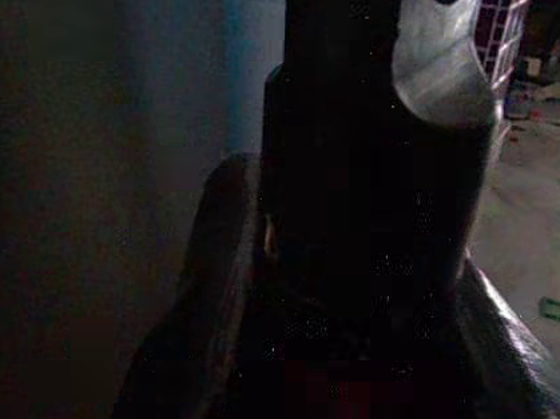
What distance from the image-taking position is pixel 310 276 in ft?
0.195

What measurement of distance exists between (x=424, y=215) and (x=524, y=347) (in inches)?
0.86

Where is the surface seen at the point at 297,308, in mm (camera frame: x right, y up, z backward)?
(2, -11, -61)

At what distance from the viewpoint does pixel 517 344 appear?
0.207 feet

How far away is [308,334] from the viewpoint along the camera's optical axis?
62mm

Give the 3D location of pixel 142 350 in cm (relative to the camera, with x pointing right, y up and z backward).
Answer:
(-1.6, -1.7, -6.5)

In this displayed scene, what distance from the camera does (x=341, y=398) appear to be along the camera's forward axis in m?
0.066

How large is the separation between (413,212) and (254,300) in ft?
0.071

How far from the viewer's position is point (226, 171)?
98mm

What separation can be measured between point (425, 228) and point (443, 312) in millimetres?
12

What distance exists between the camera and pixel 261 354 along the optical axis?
0.064 metres

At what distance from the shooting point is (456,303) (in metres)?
0.064

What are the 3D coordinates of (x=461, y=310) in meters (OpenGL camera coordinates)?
(0.022, -0.012, -0.064)

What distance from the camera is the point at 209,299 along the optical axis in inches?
2.60

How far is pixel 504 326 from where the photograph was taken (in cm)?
6.5

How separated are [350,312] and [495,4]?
26.46 inches
